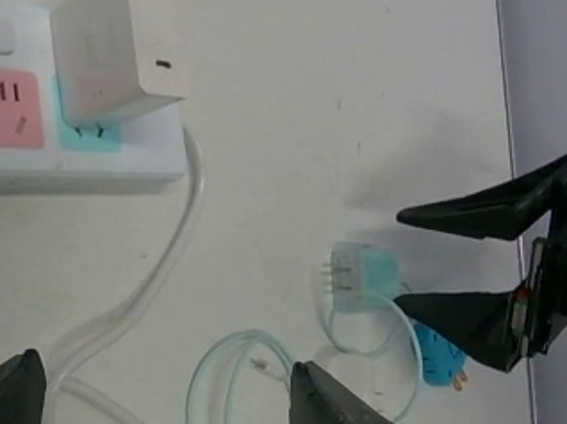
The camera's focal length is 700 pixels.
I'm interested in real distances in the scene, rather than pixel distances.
the point at (371, 423) ↔ the point at (496, 24) distance: 71.6 cm.
the point at (496, 24) camera range: 75.9 cm.
the point at (423, 118)–the point at (221, 65) distance: 23.9 cm.
the point at (200, 414) depth from viewpoint: 38.3 cm.
